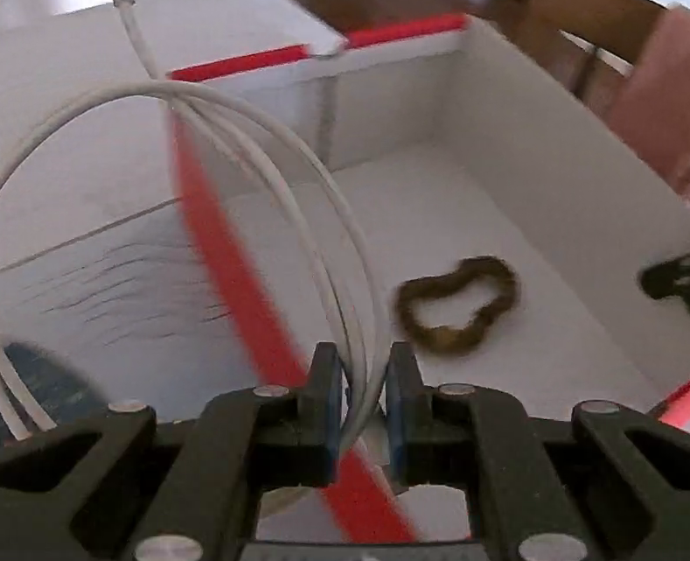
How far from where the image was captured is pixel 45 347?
341 millimetres

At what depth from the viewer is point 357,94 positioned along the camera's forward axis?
0.390m

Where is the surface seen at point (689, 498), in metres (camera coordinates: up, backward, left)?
(-0.026, -0.066, -0.040)

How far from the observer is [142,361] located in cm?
34.4

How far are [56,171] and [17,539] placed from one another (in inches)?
16.19

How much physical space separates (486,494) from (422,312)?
0.300 metres

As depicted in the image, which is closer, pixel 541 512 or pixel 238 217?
pixel 541 512

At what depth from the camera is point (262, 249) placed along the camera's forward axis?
39.0cm

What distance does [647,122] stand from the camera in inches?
25.20

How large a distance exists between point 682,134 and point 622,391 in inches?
15.36

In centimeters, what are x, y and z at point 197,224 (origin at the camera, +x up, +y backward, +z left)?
(3.0, -36.0, 8.3)

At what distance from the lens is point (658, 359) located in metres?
0.342

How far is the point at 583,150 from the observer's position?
1.144 ft

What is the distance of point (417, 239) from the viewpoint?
1.338 ft

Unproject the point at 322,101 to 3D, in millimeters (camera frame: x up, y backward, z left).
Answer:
(106, -382, 14)

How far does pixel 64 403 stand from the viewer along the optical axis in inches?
12.66

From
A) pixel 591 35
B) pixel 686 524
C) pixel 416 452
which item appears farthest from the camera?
pixel 591 35

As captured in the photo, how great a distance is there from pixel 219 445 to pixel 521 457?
40 mm

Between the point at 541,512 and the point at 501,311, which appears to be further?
the point at 501,311

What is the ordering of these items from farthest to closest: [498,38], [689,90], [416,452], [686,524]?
[689,90]
[498,38]
[416,452]
[686,524]

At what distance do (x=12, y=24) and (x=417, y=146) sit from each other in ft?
3.552

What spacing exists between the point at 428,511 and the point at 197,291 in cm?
18.0

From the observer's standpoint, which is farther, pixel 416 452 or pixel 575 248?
pixel 575 248
